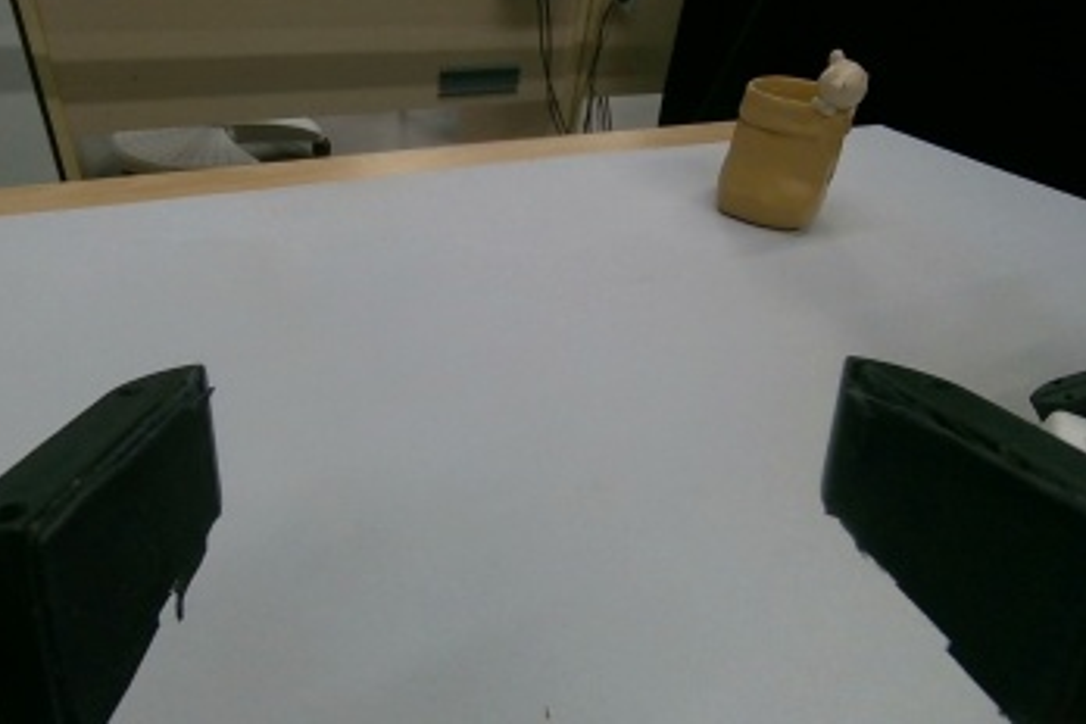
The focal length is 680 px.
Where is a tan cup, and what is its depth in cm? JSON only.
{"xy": [781, 151], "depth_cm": 41.2}
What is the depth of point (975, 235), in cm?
45.4
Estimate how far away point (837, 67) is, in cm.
38.4
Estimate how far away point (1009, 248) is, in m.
0.442
